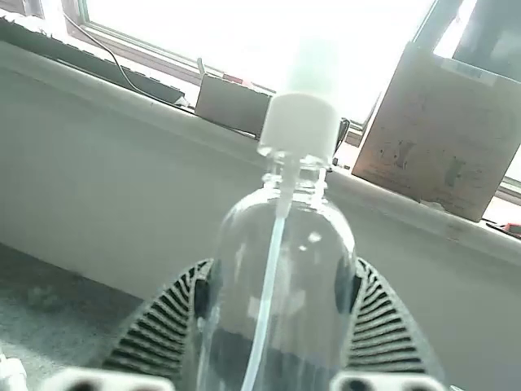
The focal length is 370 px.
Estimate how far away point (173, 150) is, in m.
0.50
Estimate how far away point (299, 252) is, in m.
0.12
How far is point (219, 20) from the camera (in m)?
0.63
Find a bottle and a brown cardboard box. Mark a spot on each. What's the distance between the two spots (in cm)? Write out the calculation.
Bottle: pixel (281, 276), depth ≈ 12.0 cm
Brown cardboard box: pixel (440, 144), depth ≈ 46.8 cm
Offset in the image plane ≈ 23.2 cm
Depth offset = 46.8 − 12.0 = 34.8 cm
Straight-line distance = √(offset in the image plane² + depth offset²) = √(23.2² + 34.8²) = 41.8 cm
